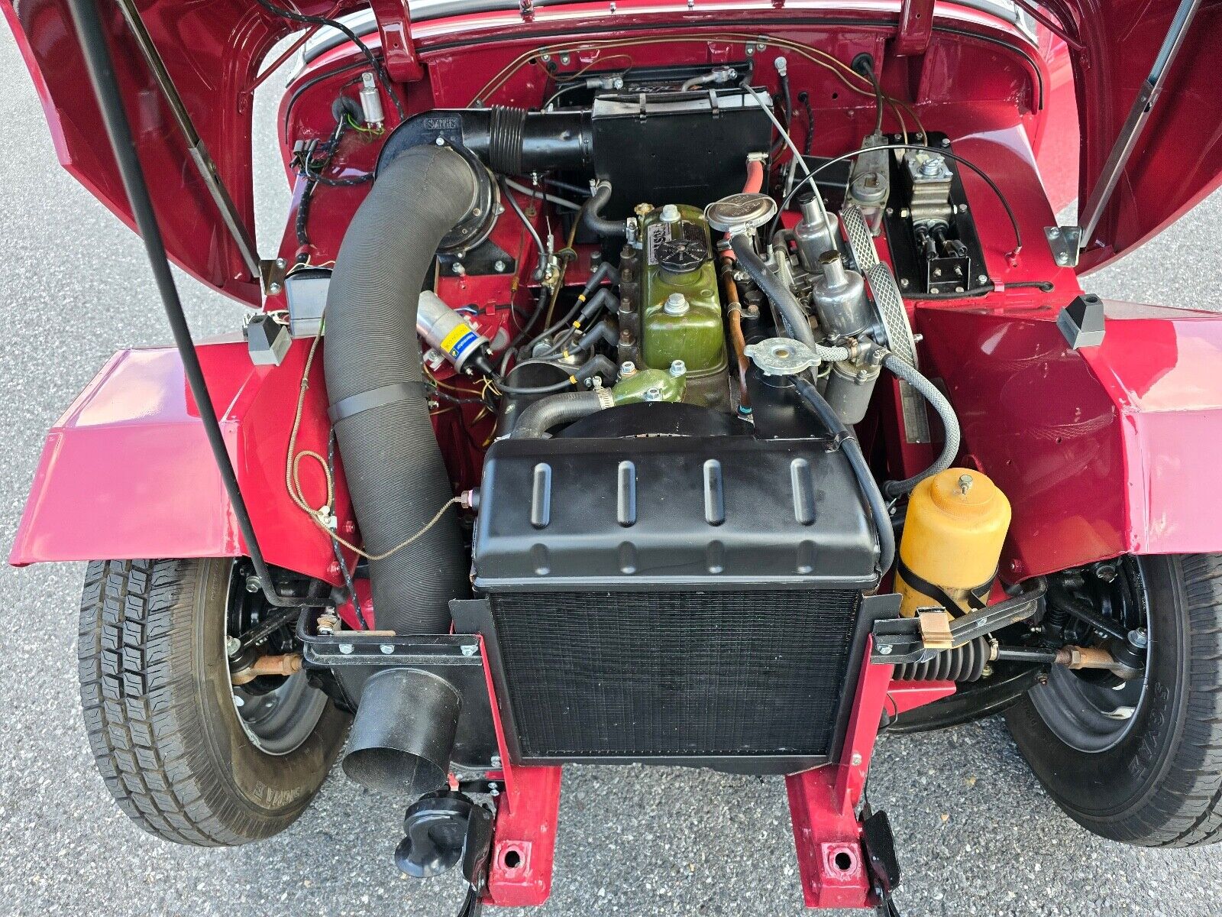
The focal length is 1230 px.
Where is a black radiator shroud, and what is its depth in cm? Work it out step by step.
Pixel: (675, 597)
Endpoints: (451, 604), (895, 611)
Size in the image = √((895 - 451)² + (611 - 604)²) = 444 px
Actual size ≈ 43.0 cm
Depth = focal length × actual size / size in the image = 1230 × 43.0 / 444 = 119.1 cm
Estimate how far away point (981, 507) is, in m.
1.233
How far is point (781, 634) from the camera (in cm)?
123.3
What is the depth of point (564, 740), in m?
1.377
